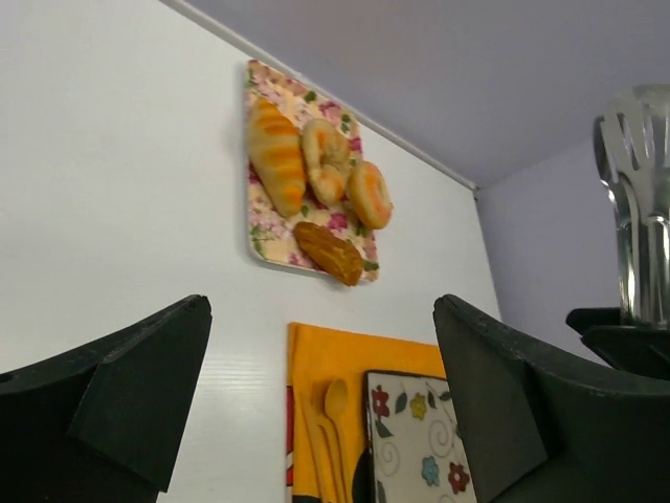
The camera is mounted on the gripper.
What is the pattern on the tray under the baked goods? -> The tray has a floral pattern with pink flowers and green leaves.
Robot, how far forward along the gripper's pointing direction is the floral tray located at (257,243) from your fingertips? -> 8.9 inches.
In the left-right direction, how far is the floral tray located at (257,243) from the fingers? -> 3.4 inches to the left.
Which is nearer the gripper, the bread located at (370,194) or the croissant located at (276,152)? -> The croissant.
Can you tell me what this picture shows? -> It shows a white table seen from between two dark gripper fingers, with bread items on a floral tray, an orange cloth with wooden utensils and a flower-patterned square, and shiny utensils at the right edge.
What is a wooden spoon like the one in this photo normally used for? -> It is normally used for stirring, scooping or serving food.
